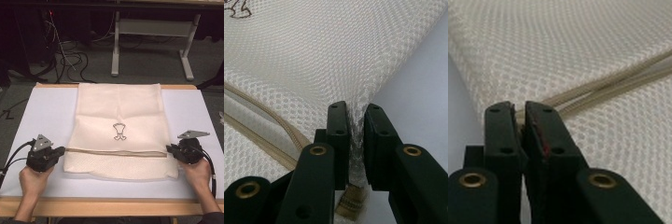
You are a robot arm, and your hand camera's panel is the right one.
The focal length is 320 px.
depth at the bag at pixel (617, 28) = 9 inches.
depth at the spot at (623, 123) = 7 inches.
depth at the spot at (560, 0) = 9 inches.
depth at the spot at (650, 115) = 8 inches.
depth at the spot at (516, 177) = 3 inches.
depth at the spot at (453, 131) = 7 inches.
